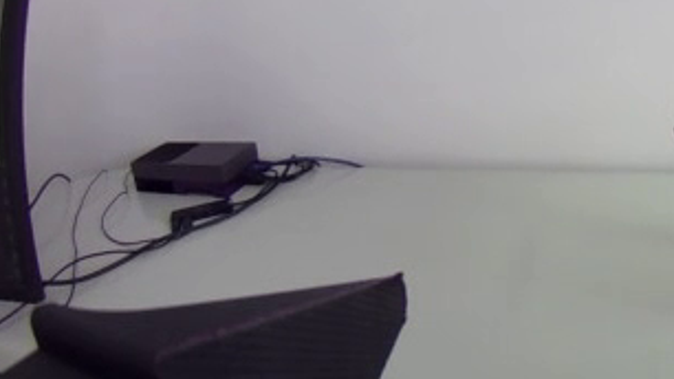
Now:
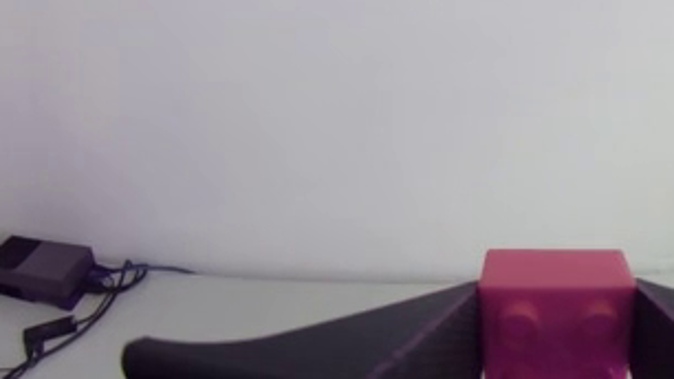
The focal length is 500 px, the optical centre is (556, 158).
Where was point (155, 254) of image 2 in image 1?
[321, 147]
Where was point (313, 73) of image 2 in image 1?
out of view
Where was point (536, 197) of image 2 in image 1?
out of view
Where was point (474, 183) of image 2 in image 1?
[648, 66]
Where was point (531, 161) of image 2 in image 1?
out of view
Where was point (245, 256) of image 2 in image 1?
[415, 146]
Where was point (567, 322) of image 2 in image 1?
moved
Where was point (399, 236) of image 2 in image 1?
[575, 121]
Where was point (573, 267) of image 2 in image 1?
moved
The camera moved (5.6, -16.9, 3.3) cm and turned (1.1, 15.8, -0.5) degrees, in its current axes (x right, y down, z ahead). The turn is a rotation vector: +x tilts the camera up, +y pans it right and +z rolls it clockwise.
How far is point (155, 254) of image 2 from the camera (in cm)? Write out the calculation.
In image 1: (321, 147)
Lens distortion: too large to triangulate
Estimated depth ≈ 64.0 cm
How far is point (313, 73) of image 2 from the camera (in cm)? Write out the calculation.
In image 1: out of view, so can't triangulate
Estimated depth ≈ 63.2 cm
